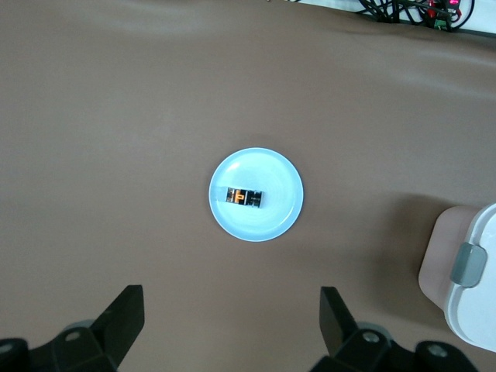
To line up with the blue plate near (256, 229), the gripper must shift right.
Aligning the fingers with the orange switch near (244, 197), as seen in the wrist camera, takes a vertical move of 0.4 inches up.
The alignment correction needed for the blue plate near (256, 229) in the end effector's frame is 0.8 inches right and 2.3 inches down.
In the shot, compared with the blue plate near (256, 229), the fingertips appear lower.
